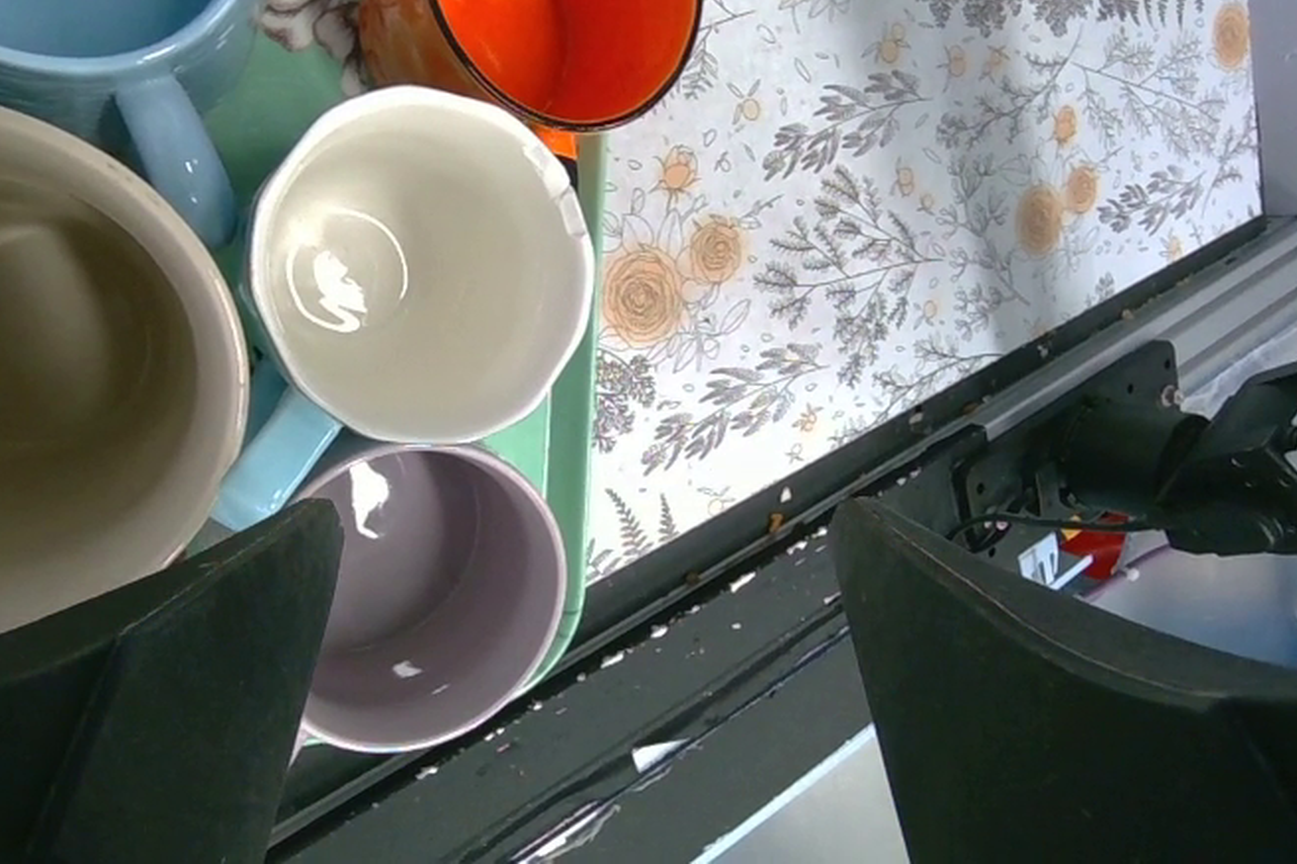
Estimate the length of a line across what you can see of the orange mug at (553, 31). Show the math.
Physical size: about 10.7 cm
Endpoints: (360, 31), (696, 31)
Size in pixels = 696 - 360 = 336 px
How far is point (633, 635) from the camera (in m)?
0.381
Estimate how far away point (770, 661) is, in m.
0.416
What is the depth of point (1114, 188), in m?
0.501
